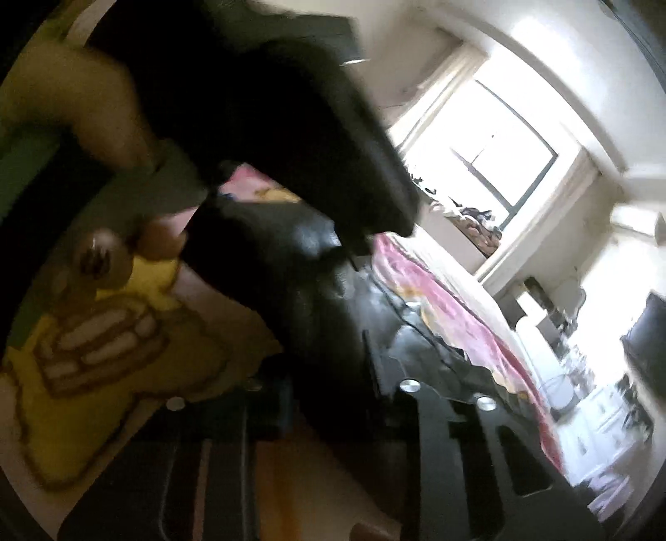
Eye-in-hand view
In terms of distance from the camera, does the point at x=485, y=158 exceed the point at x=533, y=243? Answer yes or no. Answer: yes
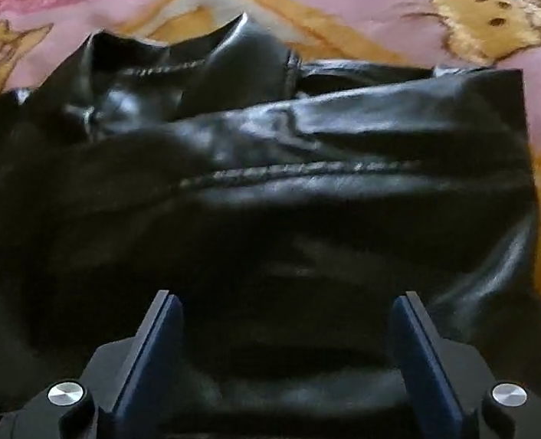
In terms of distance from the camera, does the point at x=501, y=24 exceed the point at x=475, y=424? Answer yes or no. Answer: yes
